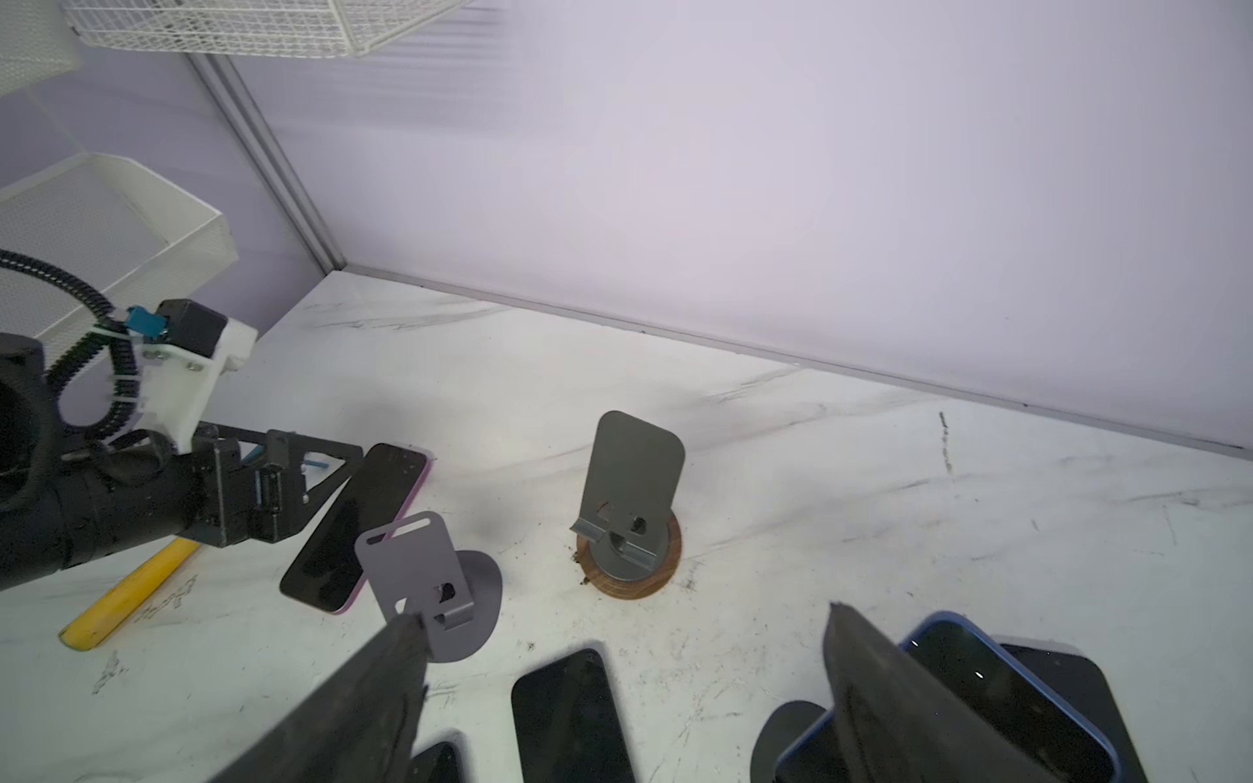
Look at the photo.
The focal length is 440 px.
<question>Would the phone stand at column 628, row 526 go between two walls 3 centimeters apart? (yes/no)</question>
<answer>no</answer>
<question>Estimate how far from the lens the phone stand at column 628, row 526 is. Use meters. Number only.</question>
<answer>0.334</answer>
